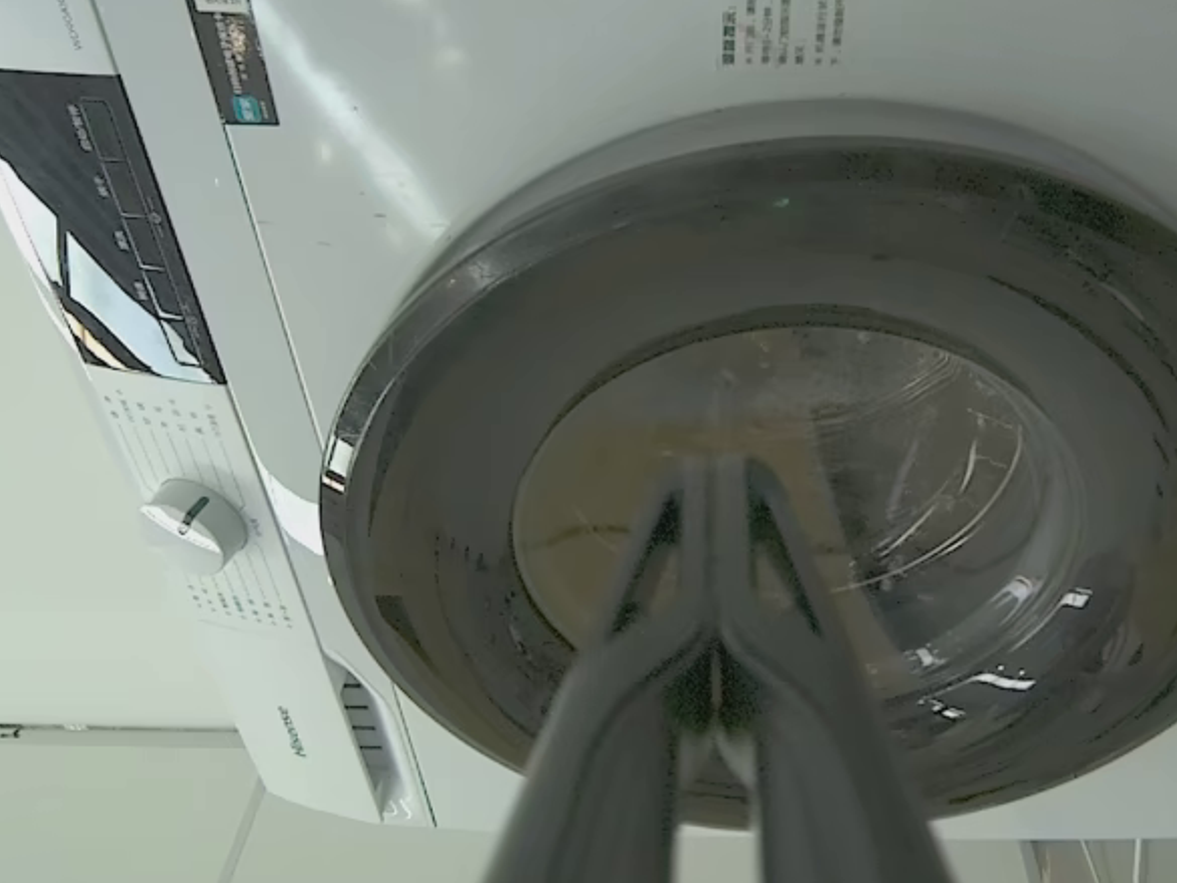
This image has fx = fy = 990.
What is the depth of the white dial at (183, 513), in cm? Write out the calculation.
Physical size ≈ 5.3 cm
Edges: (158, 488), (228, 558)
Apparent size = √((228 − 158)² + (558 − 488)²) = 99 px
Depth = focal length × physical size / apparent size = 990 × 5.3 / 99 = 53.0 cm
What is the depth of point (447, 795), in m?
0.698
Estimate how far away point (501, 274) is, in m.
0.384
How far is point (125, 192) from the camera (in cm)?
43.6
